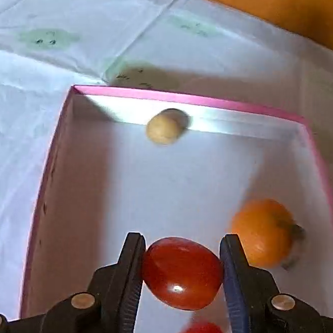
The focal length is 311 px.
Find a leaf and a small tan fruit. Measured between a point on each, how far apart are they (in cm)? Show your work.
Leaf: at (296, 233), depth ~ 16.7 cm
Small tan fruit: at (165, 125), depth ~ 21.2 cm
Gap across the image ~ 10.2 cm
Depth gap = 21.2 - 16.7 = 4.5 cm
Distance = sqrt(gap across the image**2 + depth gap**2) = sqrt(10.2**2 + 4.5**2) = 11.1 cm
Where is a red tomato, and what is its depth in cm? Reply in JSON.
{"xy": [182, 272], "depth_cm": 9.9}
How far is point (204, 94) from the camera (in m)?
0.271
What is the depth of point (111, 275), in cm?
8.4
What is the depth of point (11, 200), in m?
0.178
